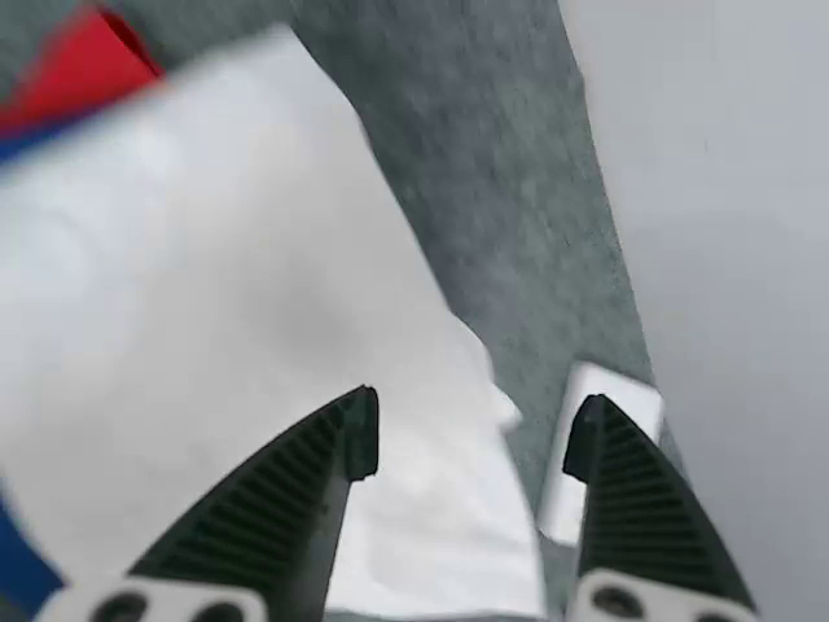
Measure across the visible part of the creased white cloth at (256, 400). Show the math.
True span ≈ 21.7 cm
Edge pixels: (26, 526), (442, 299)
Span in pixels = √((442 − 26)² + (526 − 299)²) = 474 px
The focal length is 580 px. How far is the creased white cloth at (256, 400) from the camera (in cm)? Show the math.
Distance from the camera = focal length × true span / span in pixels = 580 × 21.7 / 474 = 26.6 cm
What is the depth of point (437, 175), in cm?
33.2
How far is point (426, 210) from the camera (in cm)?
33.0
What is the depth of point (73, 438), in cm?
24.6
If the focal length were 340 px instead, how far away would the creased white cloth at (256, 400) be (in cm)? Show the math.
Distance from the camera = focal length × true span / span in pixels = 340 × 21.7 / 474 = 15.6 cm
